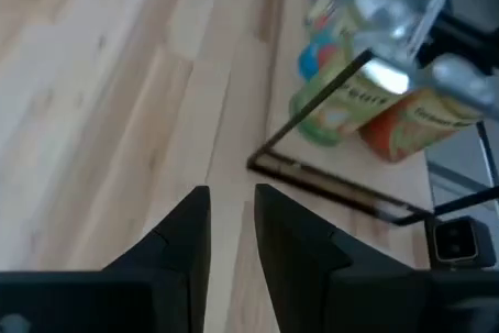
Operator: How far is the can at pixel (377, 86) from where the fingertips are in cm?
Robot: 21.9 cm.
